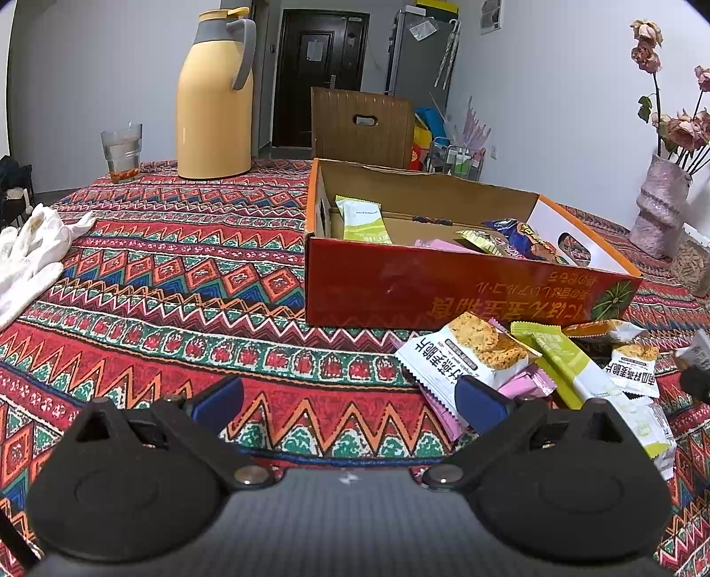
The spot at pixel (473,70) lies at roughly 1956 mm from the camera.
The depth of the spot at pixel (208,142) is 470 mm.
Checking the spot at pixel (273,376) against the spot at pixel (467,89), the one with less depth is the spot at pixel (273,376).
